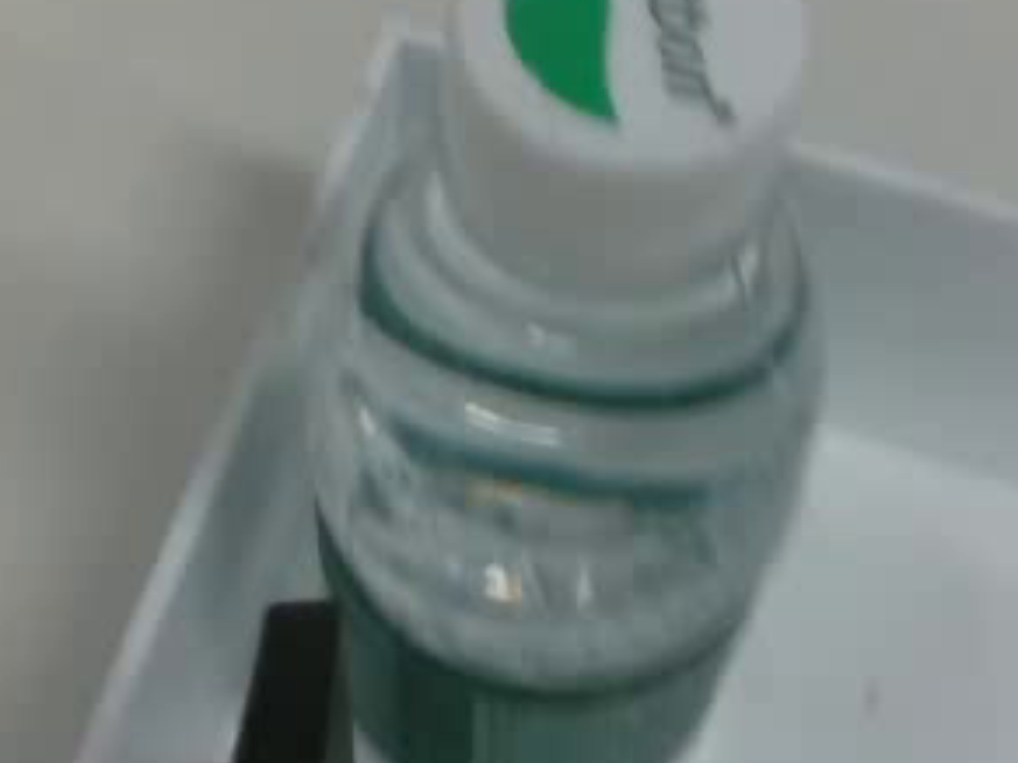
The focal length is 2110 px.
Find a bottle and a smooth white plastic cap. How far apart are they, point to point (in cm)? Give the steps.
Bottle: at (571, 344), depth: about 21.1 cm
Smooth white plastic cap: at (624, 26), depth: about 19.3 cm
Gap across the image: about 2.9 cm
Depth gap = 21.1 - 19.3 = 1.8 cm
Straight-line distance = sqrt(gap across the image^2 + depth gap^2) = sqrt(2.9^2 + 1.8^2) = 3.4 cm
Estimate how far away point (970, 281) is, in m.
0.326
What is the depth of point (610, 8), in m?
0.194
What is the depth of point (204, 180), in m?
0.398
